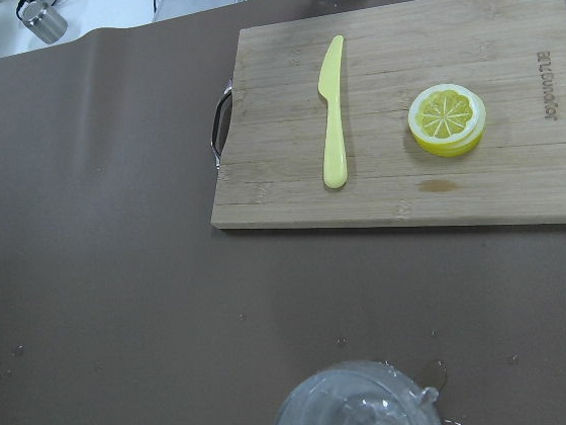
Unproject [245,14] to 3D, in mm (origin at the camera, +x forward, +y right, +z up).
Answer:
(566, -46, 241)

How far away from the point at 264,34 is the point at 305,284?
287 mm

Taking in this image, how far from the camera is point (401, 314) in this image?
1.274ft

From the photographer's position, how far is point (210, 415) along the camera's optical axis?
41.2 centimetres

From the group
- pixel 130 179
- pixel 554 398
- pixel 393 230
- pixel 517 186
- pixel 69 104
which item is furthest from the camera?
pixel 69 104

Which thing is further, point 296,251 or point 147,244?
point 147,244

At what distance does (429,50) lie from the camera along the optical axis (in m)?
0.448

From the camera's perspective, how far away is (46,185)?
22.78 inches

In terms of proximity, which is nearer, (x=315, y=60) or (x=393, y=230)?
(x=393, y=230)

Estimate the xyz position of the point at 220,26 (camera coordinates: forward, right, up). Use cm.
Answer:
(57.3, -7.7, 22.9)

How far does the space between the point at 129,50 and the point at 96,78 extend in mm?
57

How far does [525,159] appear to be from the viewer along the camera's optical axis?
0.382 metres

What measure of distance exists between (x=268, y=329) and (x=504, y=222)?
22.0 centimetres

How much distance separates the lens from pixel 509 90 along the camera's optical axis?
1.334 ft

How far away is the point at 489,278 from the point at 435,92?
0.540 ft

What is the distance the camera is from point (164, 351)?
44.8cm

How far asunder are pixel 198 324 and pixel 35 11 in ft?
2.237

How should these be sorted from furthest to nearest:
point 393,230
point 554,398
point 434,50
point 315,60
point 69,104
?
point 69,104 → point 315,60 → point 434,50 → point 393,230 → point 554,398

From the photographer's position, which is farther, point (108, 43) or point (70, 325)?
point (108, 43)

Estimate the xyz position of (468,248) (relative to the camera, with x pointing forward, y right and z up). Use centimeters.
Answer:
(38.9, 15.4, -3.0)

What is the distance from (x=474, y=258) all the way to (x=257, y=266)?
193 millimetres

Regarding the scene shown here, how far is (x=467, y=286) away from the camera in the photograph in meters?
0.379

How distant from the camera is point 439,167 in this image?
1.326 ft
